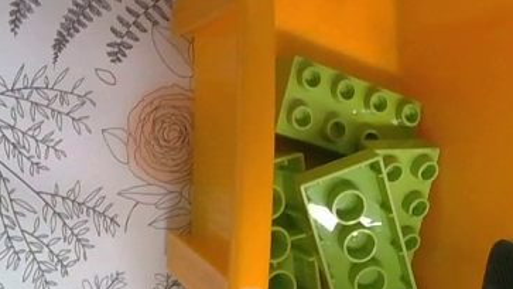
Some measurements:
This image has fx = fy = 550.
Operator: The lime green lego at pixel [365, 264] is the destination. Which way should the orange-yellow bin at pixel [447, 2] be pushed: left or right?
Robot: left
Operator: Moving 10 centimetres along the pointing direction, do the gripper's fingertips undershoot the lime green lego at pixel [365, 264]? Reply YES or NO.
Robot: NO
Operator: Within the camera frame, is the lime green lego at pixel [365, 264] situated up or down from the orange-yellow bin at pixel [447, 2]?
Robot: down
